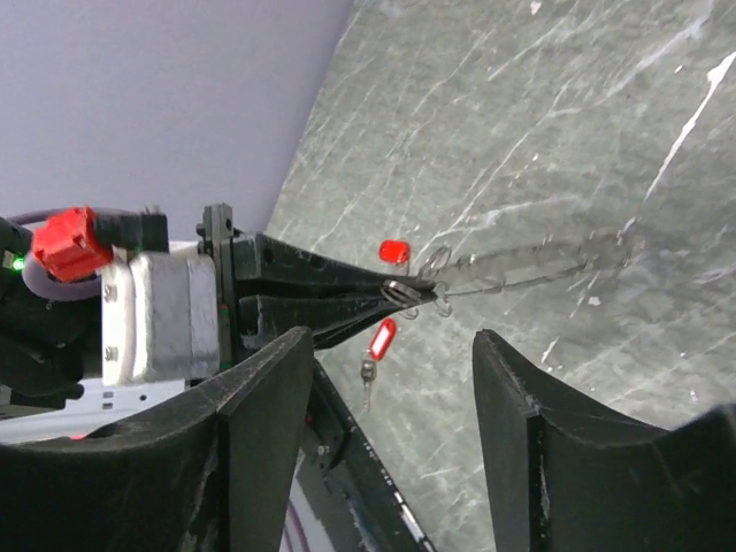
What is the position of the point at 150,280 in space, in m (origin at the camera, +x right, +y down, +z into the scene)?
(-0.069, 0.001, 0.166)

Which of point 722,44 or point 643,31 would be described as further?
point 643,31

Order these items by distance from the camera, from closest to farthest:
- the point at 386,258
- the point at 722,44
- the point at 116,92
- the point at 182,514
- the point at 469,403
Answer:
the point at 182,514 → the point at 722,44 → the point at 469,403 → the point at 386,258 → the point at 116,92

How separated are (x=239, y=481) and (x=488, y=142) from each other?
1.324 ft

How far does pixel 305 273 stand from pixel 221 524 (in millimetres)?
173

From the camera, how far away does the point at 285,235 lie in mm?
725

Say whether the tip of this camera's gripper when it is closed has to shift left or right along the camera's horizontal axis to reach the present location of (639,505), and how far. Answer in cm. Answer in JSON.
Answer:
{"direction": "right", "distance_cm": 1.8}

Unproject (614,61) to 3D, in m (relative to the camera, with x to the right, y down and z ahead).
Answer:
(0.180, -0.157, 0.347)

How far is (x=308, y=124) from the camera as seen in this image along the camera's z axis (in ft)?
2.352

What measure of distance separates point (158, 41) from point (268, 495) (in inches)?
25.47

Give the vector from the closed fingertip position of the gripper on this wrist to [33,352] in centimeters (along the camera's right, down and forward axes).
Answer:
(-15.2, 1.5, 8.0)

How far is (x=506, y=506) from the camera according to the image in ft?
0.303

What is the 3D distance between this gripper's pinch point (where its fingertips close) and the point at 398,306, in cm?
13.1

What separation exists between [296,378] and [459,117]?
0.401m

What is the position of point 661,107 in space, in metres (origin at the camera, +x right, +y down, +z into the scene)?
(0.196, -0.113, 0.314)

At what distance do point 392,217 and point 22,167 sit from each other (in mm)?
445

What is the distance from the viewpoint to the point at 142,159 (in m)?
0.673

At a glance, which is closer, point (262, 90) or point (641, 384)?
point (641, 384)

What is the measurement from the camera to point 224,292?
0.224m

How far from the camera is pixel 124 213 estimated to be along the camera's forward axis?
17.7cm

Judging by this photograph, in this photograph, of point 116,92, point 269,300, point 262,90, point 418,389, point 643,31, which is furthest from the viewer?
point 262,90

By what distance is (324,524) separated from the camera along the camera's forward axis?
54.9 centimetres

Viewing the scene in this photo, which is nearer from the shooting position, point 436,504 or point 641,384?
point 641,384

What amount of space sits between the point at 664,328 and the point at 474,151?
22.9 cm

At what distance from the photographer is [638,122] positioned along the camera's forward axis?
326 millimetres

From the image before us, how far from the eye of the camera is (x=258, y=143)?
28.79 inches

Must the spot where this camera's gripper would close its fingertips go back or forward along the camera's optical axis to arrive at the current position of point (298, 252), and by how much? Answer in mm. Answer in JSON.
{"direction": "forward", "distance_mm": 98}
